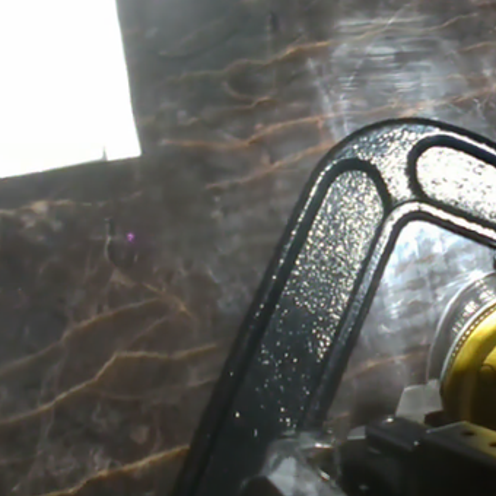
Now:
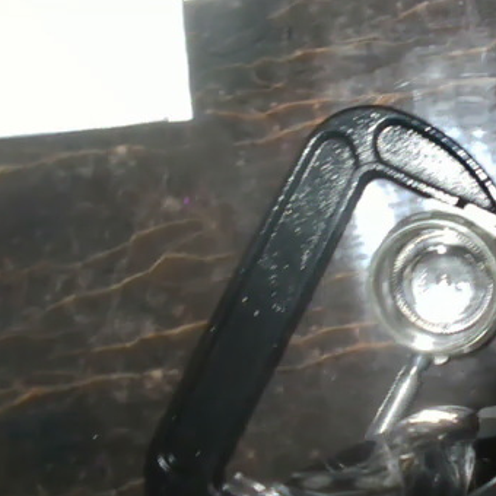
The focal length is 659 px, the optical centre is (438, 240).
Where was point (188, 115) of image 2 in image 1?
[136, 150]
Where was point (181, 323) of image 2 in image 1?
[147, 452]
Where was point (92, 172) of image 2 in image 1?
out of view
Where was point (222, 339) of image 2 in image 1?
[210, 471]
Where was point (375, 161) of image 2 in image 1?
[415, 199]
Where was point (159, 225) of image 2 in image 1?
[104, 312]
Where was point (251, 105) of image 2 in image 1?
[226, 130]
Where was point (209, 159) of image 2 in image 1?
[170, 211]
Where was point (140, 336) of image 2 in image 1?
[87, 476]
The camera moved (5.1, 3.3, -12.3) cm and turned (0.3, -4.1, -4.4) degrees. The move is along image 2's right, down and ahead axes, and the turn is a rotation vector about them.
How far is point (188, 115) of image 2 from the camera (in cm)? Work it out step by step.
Match in image 1: (136, 150)
Lens distortion: small
With the camera's turn undone = (136, 150) rotated by (-0.3, 4.1, 4.4) degrees = (199, 136)
Shift in y = 136 − 115 = 21 px
Pixels from centre = 136 − 240 = -104 px
Depth = (focal length × move down − pixels from centre × move ahead) ÷ shift = (659 × 3.3 − (-104) × (-12.3)) ÷ 21 = (2174.7 − 1279.2) ÷ 21 = 895.5 ÷ 21 = 42.6 cm
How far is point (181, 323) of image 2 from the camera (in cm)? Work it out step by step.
Match in image 1: (147, 452)
Lens distortion: small
With the camera's turn undone = (147, 452) rotated by (-0.3, 4.1, 4.4) degrees = (186, 429)
Shift in y = 429 − 323 = 106 px
Pixels from centre = 429 − 240 = 189 px
Depth = (focal length × move down − pixels from centre × move ahead) ÷ shift = (659 × 3.3 − 189 × (-12.3)) ÷ 106 = (2174.7 − (-2324.7)) ÷ 106 = 4499.4 ÷ 106 = 42.4 cm
